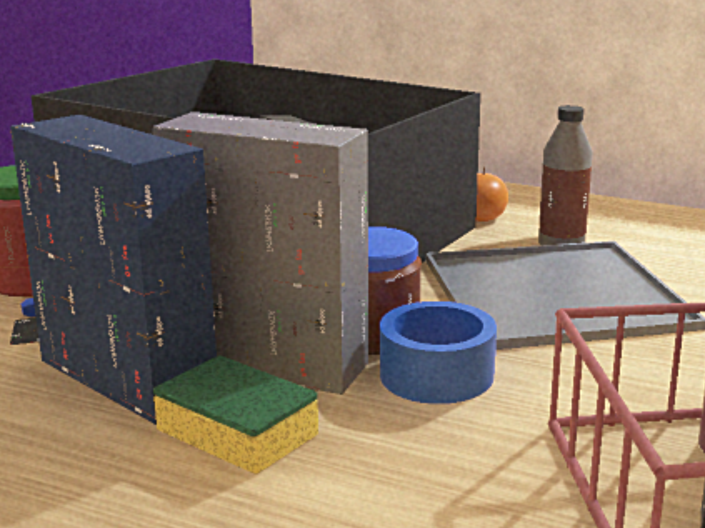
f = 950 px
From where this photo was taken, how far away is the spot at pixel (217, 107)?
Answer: approx. 133 cm
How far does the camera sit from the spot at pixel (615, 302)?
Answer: approx. 94 cm
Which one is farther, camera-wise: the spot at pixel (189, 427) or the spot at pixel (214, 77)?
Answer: the spot at pixel (214, 77)
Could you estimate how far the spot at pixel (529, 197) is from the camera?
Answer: approx. 129 cm
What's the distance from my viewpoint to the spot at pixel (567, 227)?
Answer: approx. 108 cm
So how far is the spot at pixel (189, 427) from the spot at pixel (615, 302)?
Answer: approx. 46 cm
